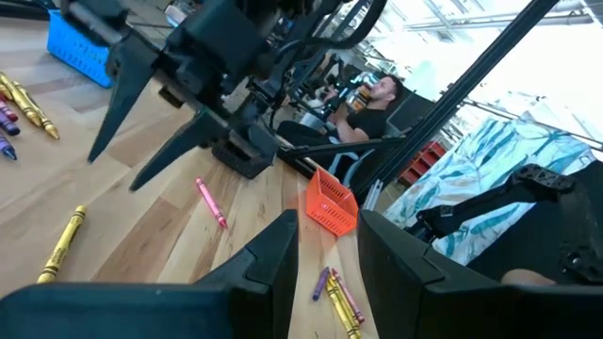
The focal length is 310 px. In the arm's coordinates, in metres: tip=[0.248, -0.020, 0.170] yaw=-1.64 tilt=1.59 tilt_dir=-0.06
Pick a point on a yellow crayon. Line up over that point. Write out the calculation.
Yellow crayon: at (53, 265)
Going straight down, the gripper lands: below the picture
Error right in the picture ~ -0.104 m
Error up in the picture ~ 0.091 m
Picture right, in the arm's axes = (cos(yaw), sin(yaw)) = (cos(-1.64), sin(-1.64)) = (-0.069, -0.998)
Picture up, in the arm's axes = (-sin(yaw), cos(yaw)) = (0.998, -0.069)
Move = error right * picture right + error up * picture up = -0.104 * (-0.069, -0.998) + 0.091 * (0.998, -0.069) = (0.098, 0.098) m
Target = tip + move = (0.248, -0.020) + (0.098, 0.098) = (0.346, 0.078) m
Length of the move = sqrt(0.098**2 + 0.098**2) = 0.139 m
Lined up to begin with (within 0.02 m)? 0.139 >= 0.02, so no
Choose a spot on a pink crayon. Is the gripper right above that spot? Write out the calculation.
Pink crayon: at (212, 205)
Going straight down, the gripper lands: below the picture
Error right in the picture ~ -0.031 m
Error up in the picture ~ 0.280 m
Picture right, in the arm's axes = (cos(yaw), sin(yaw)) = (cos(-1.64), sin(-1.64)) = (-0.069, -0.998)
Picture up, in the arm's axes = (-sin(yaw), cos(yaw)) = (0.998, -0.069)
Move = error right * picture right + error up * picture up = -0.031 * (-0.069, -0.998) + 0.280 * (0.998, -0.069) = (0.282, 0.012) m
Target = tip + move = (0.248, -0.020) + (0.282, 0.012) = (0.530, -0.008) m
Length of the move = sqrt(0.282**2 + 0.012**2) = 0.282 m
Lined up (within 0.02 m)? 0.282 >= 0.02, so no
